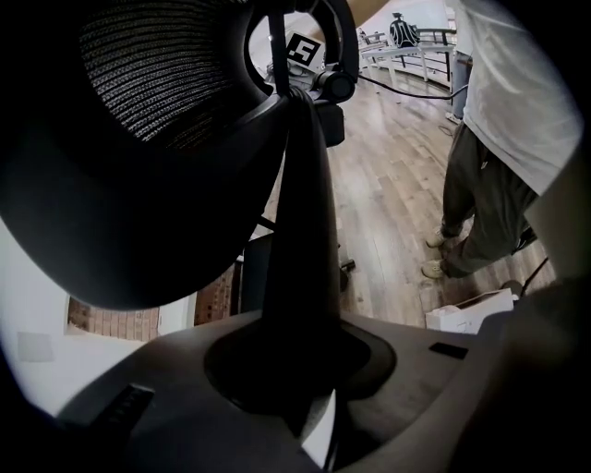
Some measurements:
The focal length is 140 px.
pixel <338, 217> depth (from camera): 121.6 centimeters
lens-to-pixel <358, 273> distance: 95.2 centimeters
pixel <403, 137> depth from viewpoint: 114.7 centimeters
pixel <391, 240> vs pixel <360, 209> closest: Pixel <391, 240>
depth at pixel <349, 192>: 125.4 centimeters
